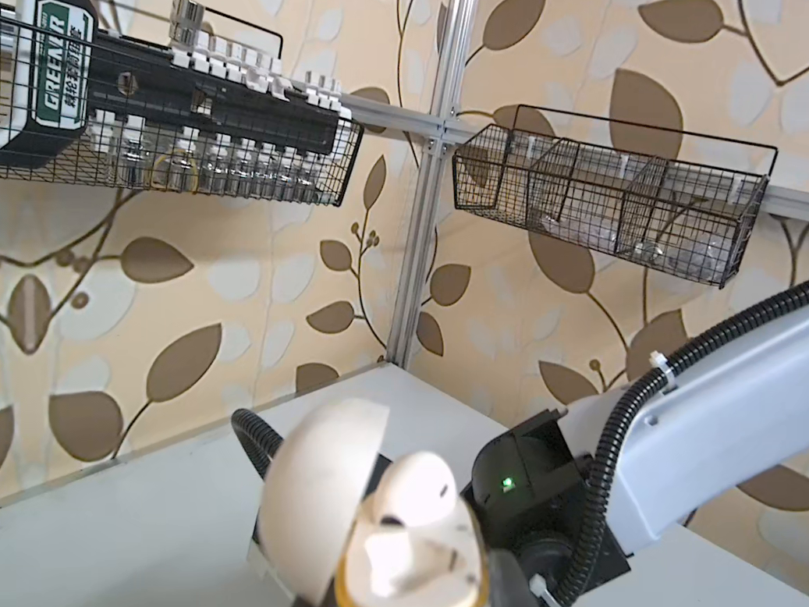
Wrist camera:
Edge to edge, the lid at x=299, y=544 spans 1.5 cm.
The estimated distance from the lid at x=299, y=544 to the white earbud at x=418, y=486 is 2.1 cm.
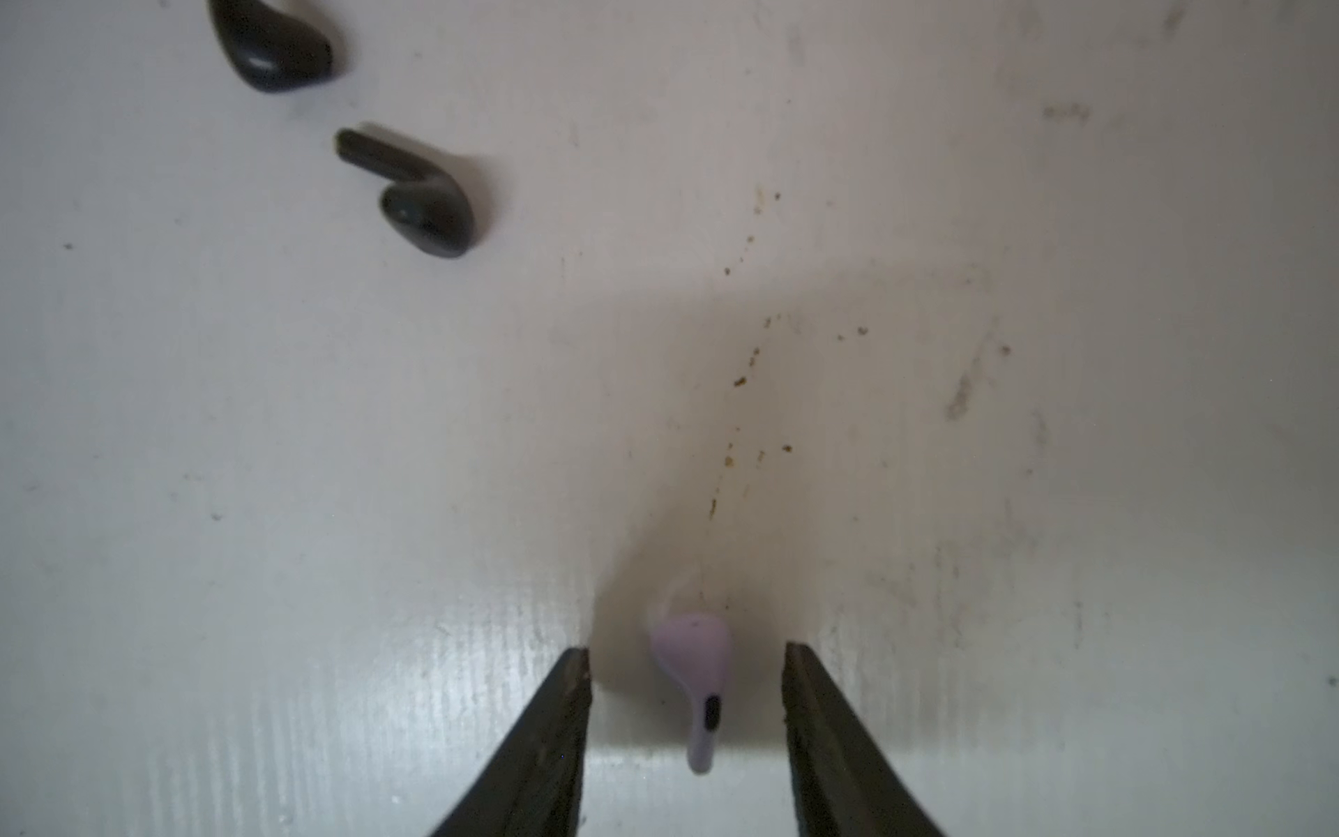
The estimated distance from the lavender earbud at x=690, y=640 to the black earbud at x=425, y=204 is 9.2 cm.
